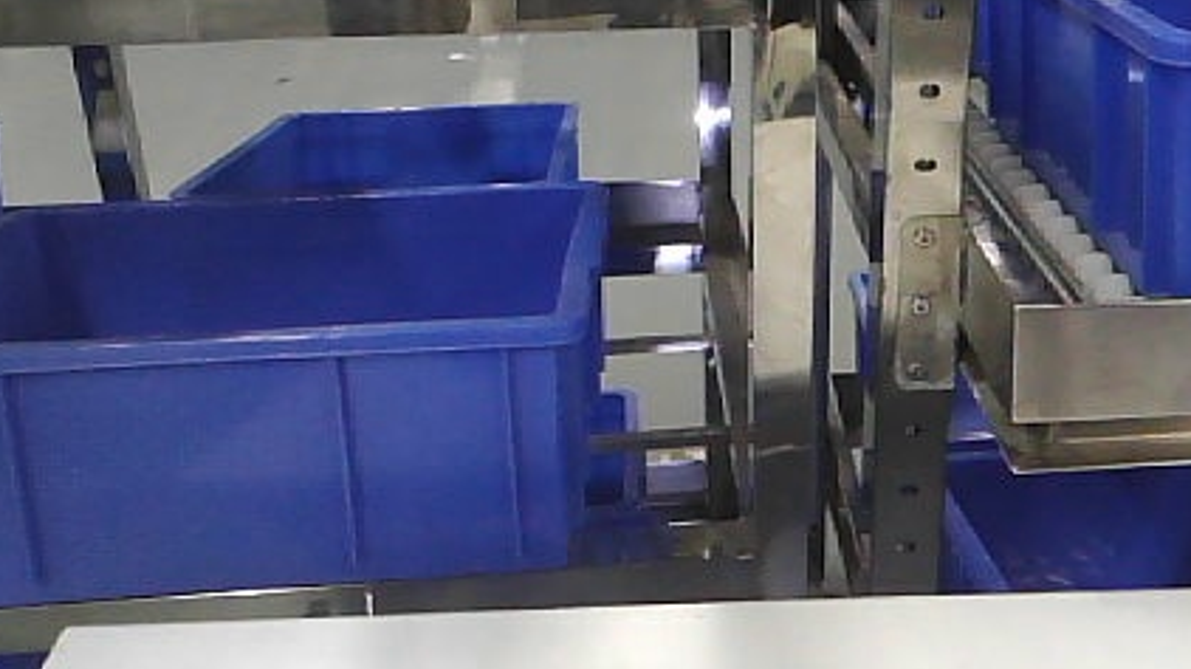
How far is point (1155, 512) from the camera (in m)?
1.413
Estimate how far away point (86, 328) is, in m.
1.165
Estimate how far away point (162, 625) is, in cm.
77.7
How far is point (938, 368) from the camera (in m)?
0.908
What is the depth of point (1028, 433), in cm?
81.1
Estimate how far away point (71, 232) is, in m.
1.144
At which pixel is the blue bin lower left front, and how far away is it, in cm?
(139, 396), 84.0 cm
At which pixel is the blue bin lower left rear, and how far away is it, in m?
(393, 148), 1.571 m
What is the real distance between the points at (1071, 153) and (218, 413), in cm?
57.6
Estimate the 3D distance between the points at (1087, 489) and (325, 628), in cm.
81.5
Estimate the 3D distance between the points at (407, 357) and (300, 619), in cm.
15.8
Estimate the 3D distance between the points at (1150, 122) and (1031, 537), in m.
0.739
